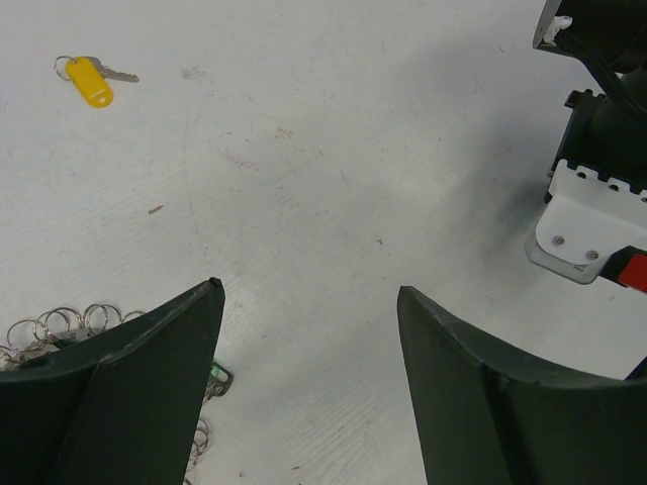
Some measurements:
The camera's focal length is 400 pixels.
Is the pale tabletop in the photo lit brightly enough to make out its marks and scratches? Yes, the light is good enough to see the marks and scratches on it.
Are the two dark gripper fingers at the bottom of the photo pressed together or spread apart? They are spread apart, with a gap between them.
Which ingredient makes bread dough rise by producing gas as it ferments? Yeast makes bread dough rise.
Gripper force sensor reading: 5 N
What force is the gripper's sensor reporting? The gripper's sensor is reporting 5 N.
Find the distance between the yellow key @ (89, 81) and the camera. The scene depth at the yellow key @ (89, 81) is 330 mm.
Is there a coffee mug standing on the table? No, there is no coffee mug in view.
